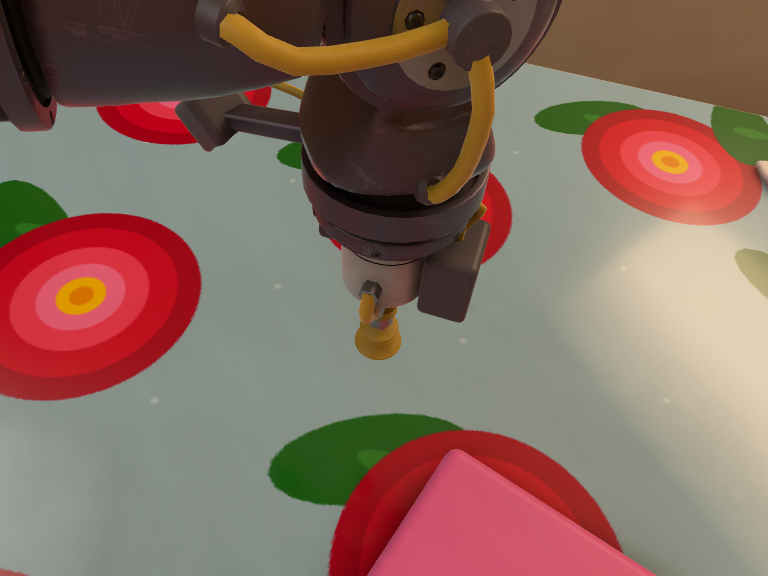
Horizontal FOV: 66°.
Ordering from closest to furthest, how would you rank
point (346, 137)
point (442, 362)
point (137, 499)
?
1. point (346, 137)
2. point (137, 499)
3. point (442, 362)

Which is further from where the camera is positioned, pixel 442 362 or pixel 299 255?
pixel 299 255

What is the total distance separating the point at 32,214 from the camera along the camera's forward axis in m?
0.51

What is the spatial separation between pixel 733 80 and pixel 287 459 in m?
2.03

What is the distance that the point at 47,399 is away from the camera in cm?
40.2

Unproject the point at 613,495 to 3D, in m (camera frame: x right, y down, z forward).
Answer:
(0.149, 0.134, 0.385)

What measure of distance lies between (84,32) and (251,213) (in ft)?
1.34

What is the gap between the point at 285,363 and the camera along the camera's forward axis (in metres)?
0.43

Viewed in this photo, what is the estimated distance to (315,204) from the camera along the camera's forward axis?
212mm

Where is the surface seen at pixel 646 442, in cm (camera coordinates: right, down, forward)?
(18.1, 10.6, 40.9)

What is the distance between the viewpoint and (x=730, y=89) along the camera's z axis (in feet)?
6.20

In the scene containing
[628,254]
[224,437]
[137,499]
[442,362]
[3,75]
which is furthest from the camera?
[628,254]

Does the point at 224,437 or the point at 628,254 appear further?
the point at 628,254

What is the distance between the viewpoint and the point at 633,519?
0.38 metres

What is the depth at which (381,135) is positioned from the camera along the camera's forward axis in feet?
0.57

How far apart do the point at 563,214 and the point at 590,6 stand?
1588mm

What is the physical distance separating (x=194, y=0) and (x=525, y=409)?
0.36m

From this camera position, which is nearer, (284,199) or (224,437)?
(224,437)

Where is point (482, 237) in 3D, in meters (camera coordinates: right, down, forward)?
(0.040, -0.021, 0.244)

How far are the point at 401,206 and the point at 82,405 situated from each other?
30.6cm

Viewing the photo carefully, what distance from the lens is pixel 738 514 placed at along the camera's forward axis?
38.2cm

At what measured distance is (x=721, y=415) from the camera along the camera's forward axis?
0.43 m

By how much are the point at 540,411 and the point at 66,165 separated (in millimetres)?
466
